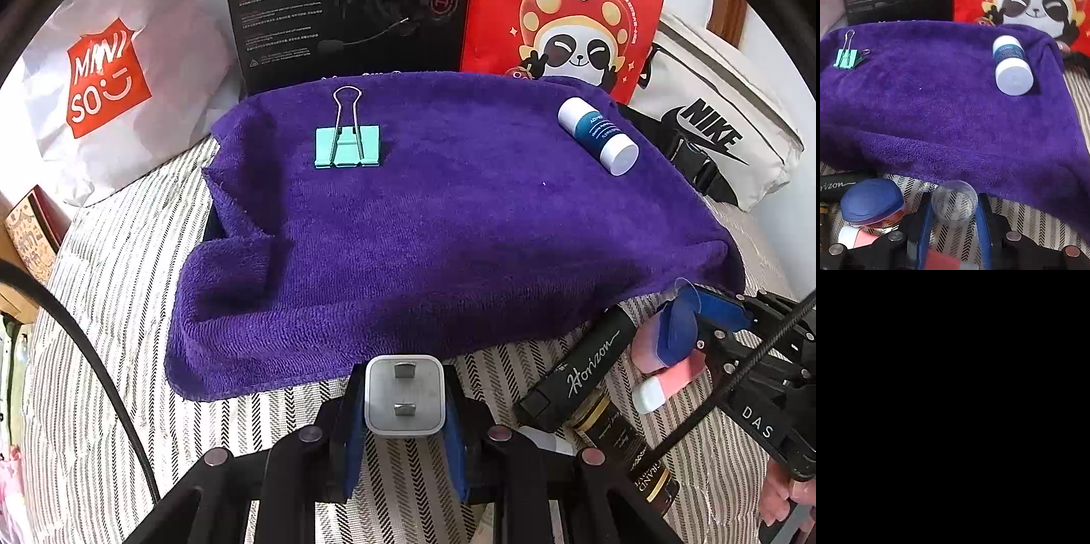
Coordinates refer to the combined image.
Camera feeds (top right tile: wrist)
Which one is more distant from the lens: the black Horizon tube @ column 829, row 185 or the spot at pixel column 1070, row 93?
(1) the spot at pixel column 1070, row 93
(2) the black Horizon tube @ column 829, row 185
(1) the spot at pixel column 1070, row 93
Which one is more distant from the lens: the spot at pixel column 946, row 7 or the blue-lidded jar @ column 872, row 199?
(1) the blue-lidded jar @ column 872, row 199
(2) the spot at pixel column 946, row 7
(2) the spot at pixel column 946, row 7
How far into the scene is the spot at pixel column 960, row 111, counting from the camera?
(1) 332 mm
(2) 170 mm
(2) 170 mm
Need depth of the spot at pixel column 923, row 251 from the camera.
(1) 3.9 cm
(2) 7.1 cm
(2) 7.1 cm
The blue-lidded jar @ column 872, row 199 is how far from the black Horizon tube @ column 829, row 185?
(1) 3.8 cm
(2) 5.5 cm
(2) 5.5 cm
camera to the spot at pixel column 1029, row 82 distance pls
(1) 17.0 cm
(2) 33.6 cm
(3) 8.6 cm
(1) 17.0 cm
